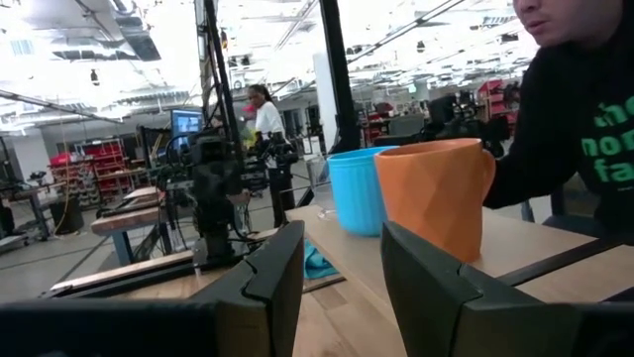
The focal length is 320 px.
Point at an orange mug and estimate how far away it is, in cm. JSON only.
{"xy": [442, 193], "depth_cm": 24.6}
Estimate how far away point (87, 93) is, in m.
4.76
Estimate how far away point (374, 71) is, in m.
5.07
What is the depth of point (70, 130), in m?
4.85
